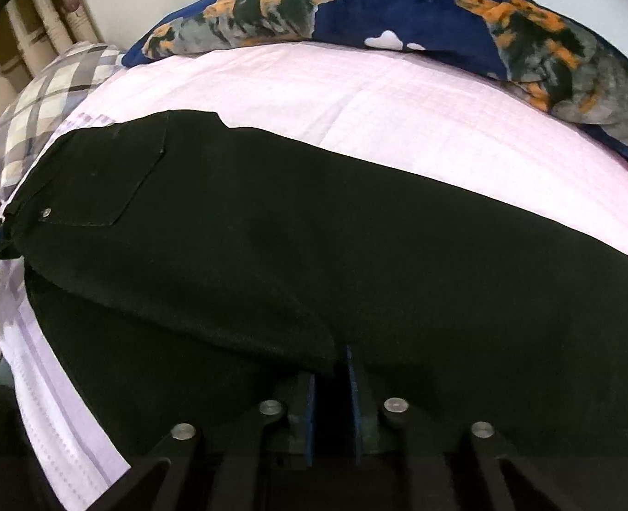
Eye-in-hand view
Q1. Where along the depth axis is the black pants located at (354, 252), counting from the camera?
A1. Looks like 5.6in.

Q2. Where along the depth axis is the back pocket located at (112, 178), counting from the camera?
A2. Looks like 7.9in.

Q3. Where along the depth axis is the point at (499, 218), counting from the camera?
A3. Looks like 5.7in.

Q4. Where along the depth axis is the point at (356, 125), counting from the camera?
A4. Looks like 8.5in.

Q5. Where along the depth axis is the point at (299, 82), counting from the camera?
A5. Looks like 10.3in.

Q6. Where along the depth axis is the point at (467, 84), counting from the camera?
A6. Looks like 9.5in.

